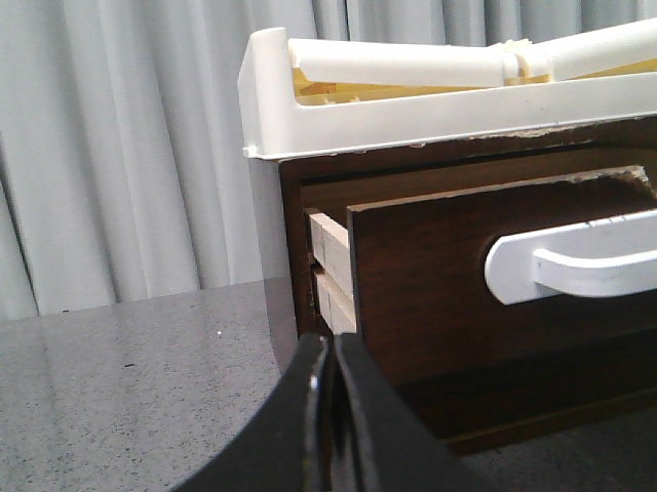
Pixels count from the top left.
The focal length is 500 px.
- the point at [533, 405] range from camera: 344 millimetres
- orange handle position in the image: orange handle not visible
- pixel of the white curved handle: [575, 267]
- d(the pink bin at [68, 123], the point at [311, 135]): no pink bin in this image
